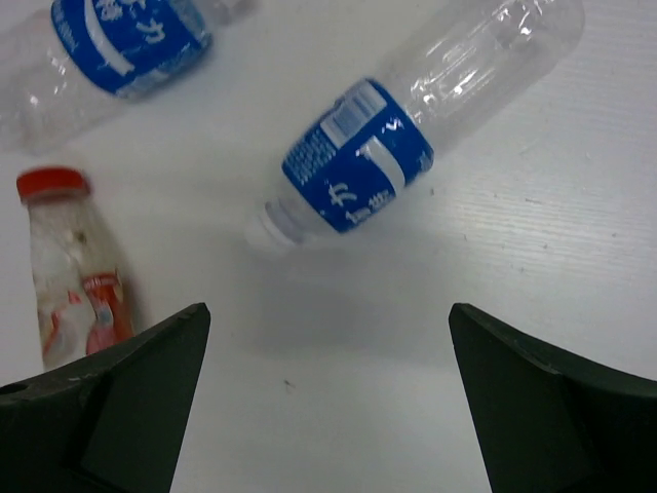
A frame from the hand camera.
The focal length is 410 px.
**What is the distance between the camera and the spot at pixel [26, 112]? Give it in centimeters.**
31.0 cm

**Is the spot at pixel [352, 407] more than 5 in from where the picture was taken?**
Yes

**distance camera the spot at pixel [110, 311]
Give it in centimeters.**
26.4 cm

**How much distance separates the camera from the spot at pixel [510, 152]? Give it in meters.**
0.250 m

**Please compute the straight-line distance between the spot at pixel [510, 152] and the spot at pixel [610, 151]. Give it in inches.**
2.2 in

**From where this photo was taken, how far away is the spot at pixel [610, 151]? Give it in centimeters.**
24.0 cm

